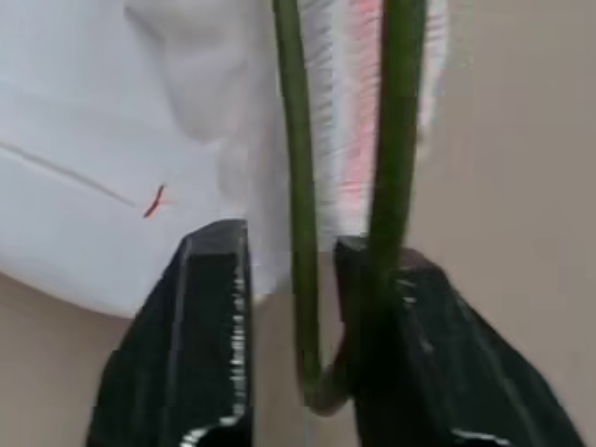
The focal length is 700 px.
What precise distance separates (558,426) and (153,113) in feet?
0.501

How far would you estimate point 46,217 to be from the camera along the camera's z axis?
175mm

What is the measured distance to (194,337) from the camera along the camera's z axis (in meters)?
0.068

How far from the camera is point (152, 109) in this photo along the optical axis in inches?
7.72

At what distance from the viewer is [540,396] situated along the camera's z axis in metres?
0.069

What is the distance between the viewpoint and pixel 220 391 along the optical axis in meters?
0.062

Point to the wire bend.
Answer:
(322, 388)

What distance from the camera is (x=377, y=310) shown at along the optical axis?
76 millimetres

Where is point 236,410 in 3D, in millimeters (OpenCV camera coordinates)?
(-5, 16, 61)

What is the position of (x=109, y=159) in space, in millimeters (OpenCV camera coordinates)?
(-52, -18, 188)

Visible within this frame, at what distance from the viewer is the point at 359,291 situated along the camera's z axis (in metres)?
0.076

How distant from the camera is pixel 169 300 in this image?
0.073 metres

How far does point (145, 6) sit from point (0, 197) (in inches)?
2.41
